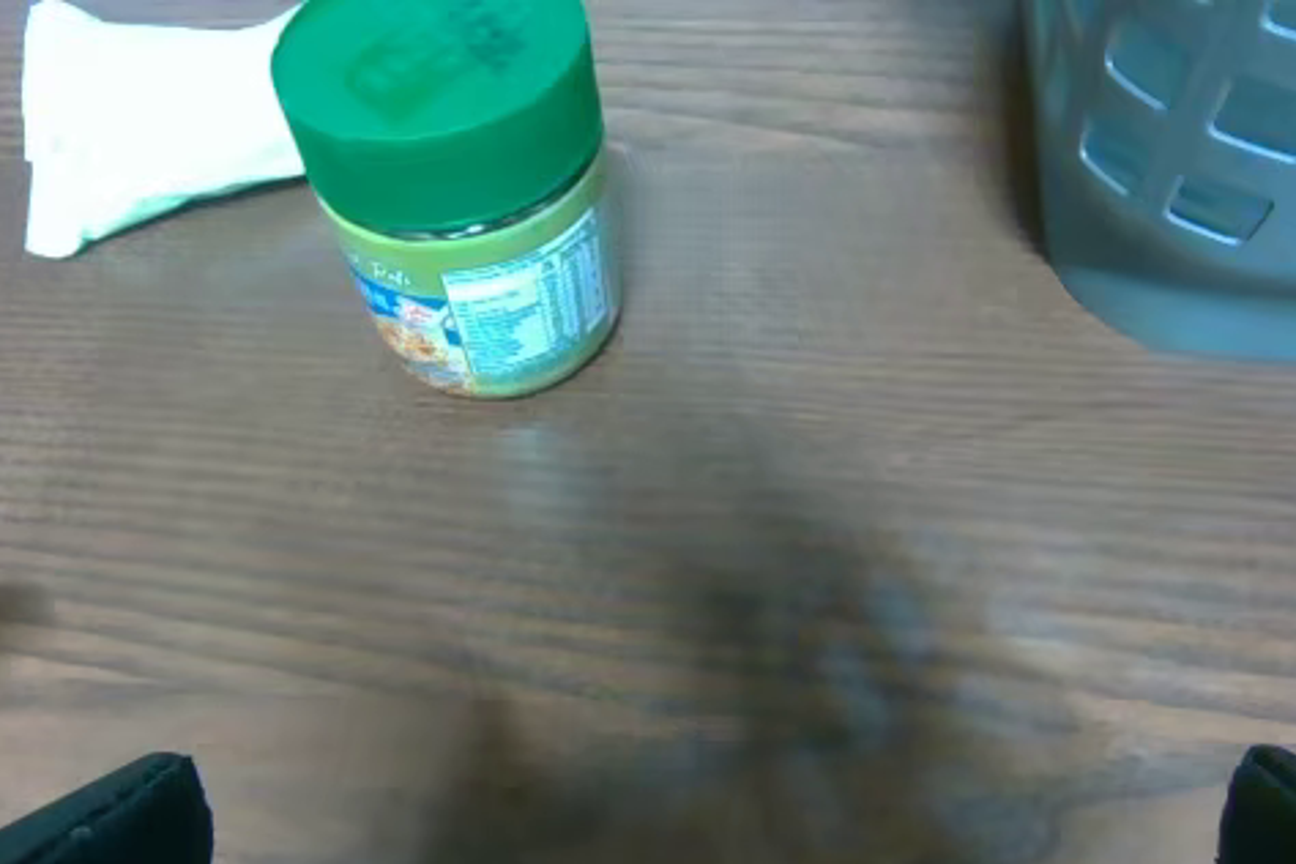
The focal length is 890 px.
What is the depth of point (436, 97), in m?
0.175
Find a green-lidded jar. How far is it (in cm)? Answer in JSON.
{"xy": [438, 91], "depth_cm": 17.5}
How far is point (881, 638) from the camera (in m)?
0.195
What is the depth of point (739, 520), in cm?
21.3
